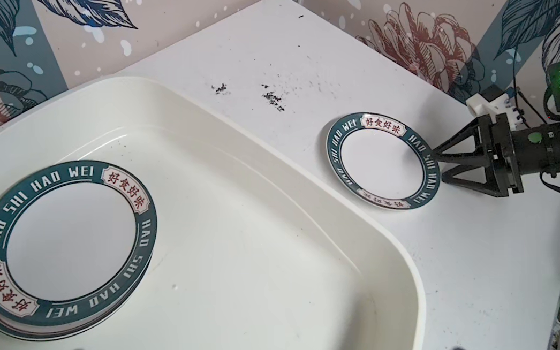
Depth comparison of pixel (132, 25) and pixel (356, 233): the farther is pixel (132, 25).
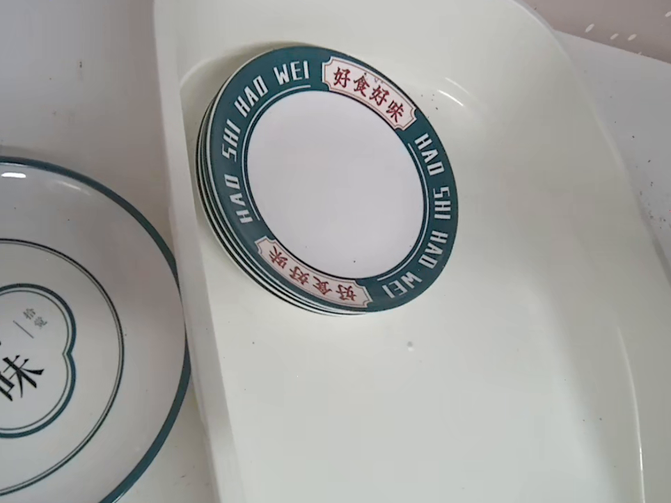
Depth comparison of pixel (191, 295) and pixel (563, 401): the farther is pixel (563, 401).
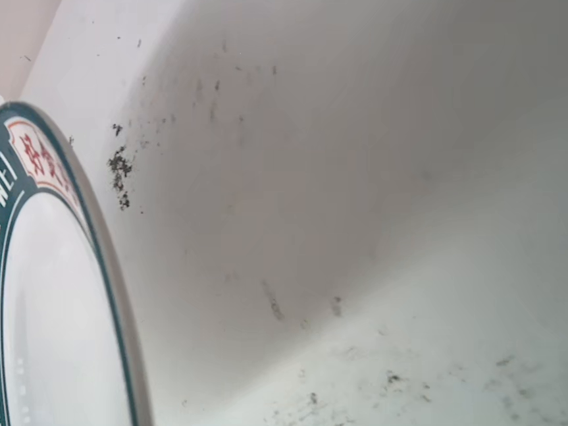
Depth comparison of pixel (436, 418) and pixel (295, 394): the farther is pixel (295, 394).
